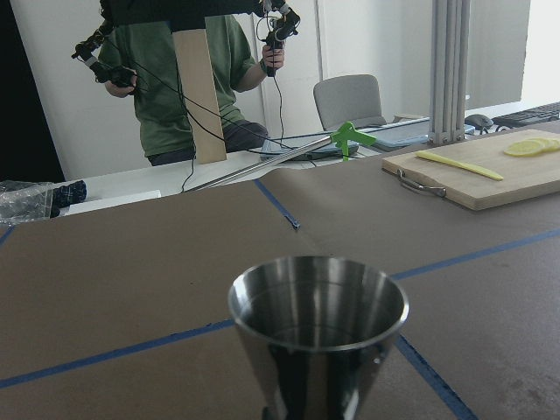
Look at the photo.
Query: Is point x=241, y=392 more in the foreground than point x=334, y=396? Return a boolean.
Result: false
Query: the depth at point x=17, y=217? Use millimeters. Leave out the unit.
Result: 860
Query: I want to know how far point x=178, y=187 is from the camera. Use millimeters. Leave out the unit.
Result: 1089
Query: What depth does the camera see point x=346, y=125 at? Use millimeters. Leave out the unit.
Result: 1071
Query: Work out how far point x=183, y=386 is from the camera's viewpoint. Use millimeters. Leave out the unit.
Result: 293
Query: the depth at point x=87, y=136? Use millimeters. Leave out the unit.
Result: 2329
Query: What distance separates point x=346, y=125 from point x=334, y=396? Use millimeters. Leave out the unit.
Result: 966
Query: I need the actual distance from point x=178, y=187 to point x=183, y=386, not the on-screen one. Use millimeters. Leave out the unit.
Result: 843
